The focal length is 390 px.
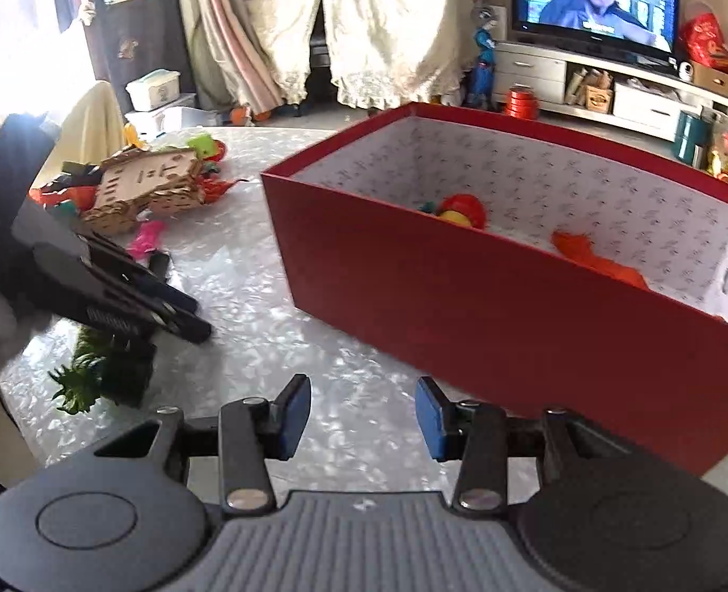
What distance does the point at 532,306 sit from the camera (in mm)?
150

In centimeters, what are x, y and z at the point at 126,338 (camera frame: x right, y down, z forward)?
(-13.3, 2.4, 19.3)

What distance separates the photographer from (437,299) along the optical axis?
17.7 centimetres

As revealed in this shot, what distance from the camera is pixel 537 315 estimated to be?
15.1 centimetres

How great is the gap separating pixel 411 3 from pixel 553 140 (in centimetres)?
173.6

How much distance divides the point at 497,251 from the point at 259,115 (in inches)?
89.79

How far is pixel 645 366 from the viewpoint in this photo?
13.3 centimetres

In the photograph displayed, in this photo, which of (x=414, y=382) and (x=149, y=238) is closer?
(x=414, y=382)

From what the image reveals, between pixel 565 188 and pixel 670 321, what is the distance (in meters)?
0.20

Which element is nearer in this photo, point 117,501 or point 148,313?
point 117,501

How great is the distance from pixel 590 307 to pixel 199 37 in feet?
8.22

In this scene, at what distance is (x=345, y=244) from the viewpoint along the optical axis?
18.9 cm

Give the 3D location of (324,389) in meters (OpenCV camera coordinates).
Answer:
(-0.021, 0.048, 0.202)

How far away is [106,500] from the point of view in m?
0.05

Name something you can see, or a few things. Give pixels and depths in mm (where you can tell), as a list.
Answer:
- green block (205, 146)
- red-and-yellow toy (463, 209): 313 mm
- spiky green plant (94, 369): 185 mm
- pink toy (147, 239): 359 mm

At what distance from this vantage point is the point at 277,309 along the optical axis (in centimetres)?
25.6

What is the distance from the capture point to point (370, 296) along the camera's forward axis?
0.20 m

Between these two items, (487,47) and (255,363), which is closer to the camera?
(255,363)
